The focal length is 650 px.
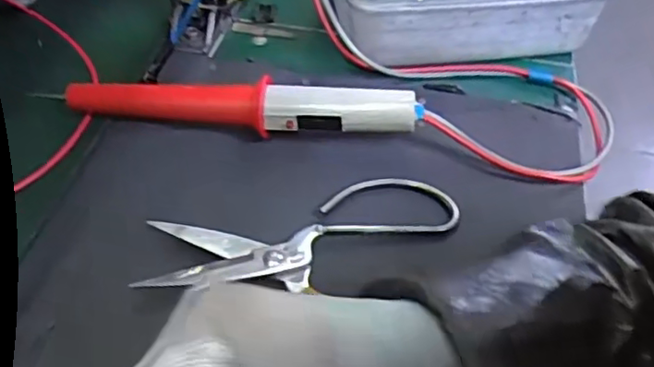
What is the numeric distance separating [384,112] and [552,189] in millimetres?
127

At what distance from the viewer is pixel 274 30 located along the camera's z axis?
572 mm

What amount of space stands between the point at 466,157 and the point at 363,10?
0.441ft

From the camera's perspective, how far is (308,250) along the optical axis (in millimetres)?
397

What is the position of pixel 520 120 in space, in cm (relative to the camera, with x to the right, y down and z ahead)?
(14.7, -4.8, 49.6)

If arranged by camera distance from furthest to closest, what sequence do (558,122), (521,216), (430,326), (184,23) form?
(184,23) → (558,122) → (521,216) → (430,326)

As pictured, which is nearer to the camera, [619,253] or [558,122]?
[619,253]

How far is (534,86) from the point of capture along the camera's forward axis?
0.531 metres

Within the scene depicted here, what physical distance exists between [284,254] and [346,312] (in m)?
0.174

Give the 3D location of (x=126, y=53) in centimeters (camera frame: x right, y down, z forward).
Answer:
(-17.7, -11.5, 57.4)

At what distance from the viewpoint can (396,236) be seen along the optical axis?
41.6 centimetres

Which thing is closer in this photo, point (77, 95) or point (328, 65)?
point (77, 95)

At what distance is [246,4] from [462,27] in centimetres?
21.0

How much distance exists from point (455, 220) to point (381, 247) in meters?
0.051

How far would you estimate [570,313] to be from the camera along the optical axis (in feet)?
0.853

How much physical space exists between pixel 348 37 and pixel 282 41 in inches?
2.89

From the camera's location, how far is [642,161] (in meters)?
1.542

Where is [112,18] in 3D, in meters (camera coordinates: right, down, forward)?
(-0.194, -0.149, 0.590)

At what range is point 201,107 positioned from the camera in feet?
1.514

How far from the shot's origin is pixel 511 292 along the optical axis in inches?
9.94

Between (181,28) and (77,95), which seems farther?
(181,28)

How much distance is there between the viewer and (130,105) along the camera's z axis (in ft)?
1.530

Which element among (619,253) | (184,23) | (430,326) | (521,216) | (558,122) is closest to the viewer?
(430,326)
